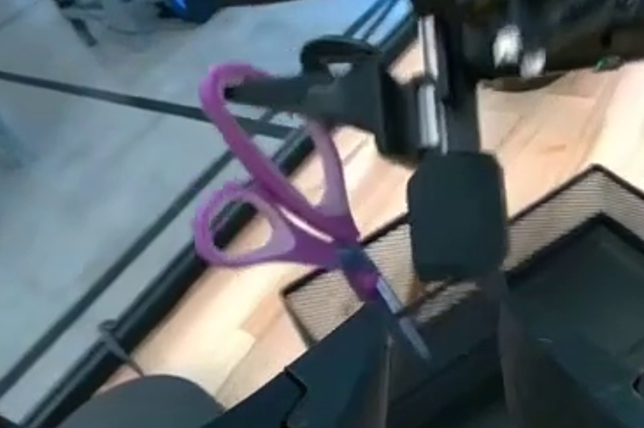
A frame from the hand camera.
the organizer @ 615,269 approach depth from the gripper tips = 9.0 in.
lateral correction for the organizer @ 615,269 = Right.
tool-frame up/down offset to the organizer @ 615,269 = 3.5 in down.
